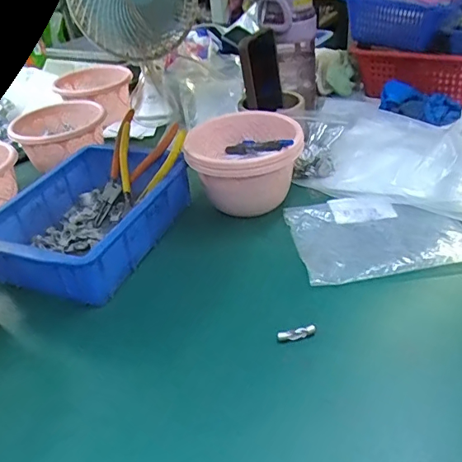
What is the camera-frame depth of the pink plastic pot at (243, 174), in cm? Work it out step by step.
Opposite edges: (182, 150), (302, 150)
Real size across the line of sight ~ 16.3 cm
Apparent size = 302 - 182 = 120 px
Focal length ~ 470 px
Depth = focal length * real size / apparent size = 470 * 16.3 / 120 = 63.8 cm
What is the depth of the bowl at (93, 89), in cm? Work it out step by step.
Opposite edges: (52, 87), (129, 87)
Real size across the line of sight ~ 15.0 cm
Apparent size = 129 - 52 = 77 px
Depth = focal length * real size / apparent size = 470 * 15.0 / 77 = 91.6 cm
